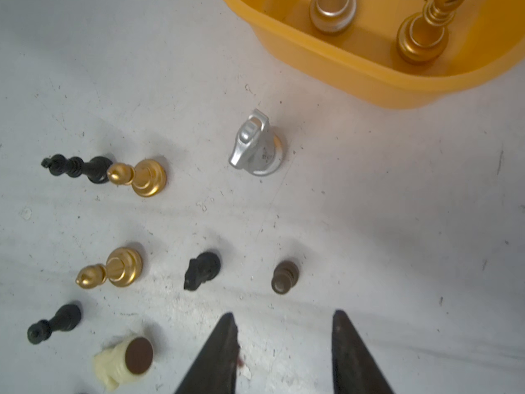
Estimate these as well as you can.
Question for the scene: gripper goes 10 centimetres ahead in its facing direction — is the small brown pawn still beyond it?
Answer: No
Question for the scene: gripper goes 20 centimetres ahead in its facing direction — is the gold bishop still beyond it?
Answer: No
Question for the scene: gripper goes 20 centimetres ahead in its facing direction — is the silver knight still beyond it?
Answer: No
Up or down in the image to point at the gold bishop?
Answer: Up
